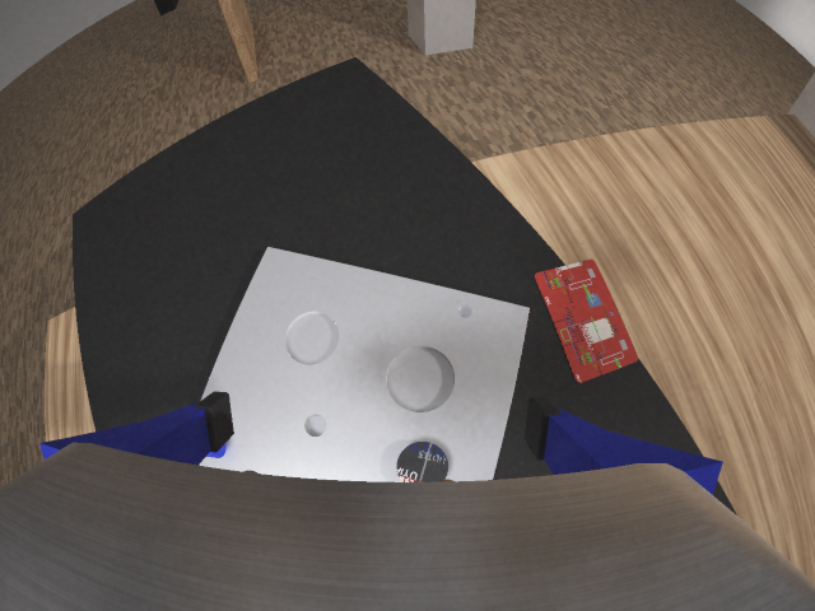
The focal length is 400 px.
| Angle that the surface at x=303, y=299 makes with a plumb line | 90° |
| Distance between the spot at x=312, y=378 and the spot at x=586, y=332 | 18.9 cm |
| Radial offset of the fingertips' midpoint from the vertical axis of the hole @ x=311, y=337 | 9.1 cm |
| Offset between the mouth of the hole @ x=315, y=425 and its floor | 0.7 cm |
